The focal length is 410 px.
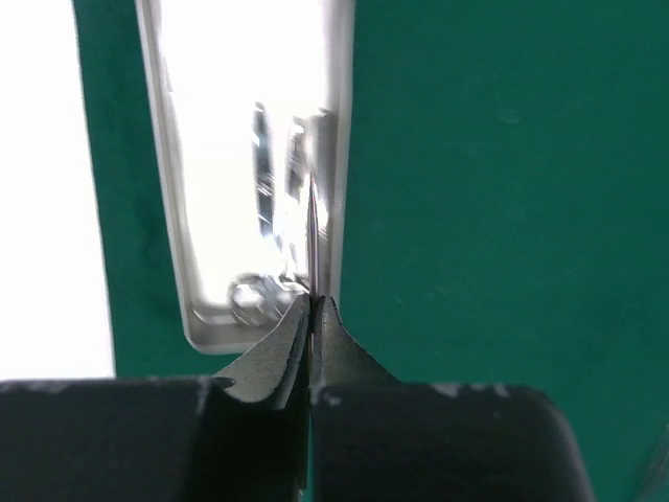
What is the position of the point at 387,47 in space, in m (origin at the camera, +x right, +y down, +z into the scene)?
(0.028, -0.107, 0.211)

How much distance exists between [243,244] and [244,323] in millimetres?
56

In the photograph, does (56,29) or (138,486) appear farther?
(56,29)

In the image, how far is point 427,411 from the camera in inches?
1.26

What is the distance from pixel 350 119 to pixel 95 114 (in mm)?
128

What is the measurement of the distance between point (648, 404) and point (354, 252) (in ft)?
1.130

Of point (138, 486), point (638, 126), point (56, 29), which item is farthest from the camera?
point (638, 126)

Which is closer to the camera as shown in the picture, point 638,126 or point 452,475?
point 452,475

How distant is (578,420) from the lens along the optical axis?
1.245ft

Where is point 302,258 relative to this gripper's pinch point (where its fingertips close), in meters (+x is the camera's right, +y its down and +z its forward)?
(-0.013, -0.015, 0.104)

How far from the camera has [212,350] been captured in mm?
265

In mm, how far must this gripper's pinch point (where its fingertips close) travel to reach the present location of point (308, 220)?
99

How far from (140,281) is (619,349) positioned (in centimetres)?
37.7

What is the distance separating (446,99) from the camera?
228mm

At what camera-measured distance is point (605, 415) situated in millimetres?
383

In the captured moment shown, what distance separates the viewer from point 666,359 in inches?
14.23

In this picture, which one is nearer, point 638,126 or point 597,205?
point 638,126

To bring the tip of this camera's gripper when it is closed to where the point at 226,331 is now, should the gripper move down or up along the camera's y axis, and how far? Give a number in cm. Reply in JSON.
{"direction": "down", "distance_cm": 3.1}

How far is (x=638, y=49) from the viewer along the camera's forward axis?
234mm

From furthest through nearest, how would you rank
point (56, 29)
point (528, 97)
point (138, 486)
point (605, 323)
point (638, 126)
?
1. point (605, 323)
2. point (638, 126)
3. point (528, 97)
4. point (56, 29)
5. point (138, 486)

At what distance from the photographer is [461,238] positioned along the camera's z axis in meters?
0.270

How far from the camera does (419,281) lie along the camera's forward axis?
0.279 m

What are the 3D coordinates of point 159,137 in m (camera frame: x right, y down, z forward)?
(-0.088, -0.060, 0.209)

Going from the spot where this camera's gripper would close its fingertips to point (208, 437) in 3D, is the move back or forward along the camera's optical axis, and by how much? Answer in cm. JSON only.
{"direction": "back", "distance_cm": 11.5}

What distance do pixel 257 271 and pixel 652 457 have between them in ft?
1.538

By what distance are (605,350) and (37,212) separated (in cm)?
42.1

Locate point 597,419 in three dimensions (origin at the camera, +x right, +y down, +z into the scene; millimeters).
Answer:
(250, 155, 383)
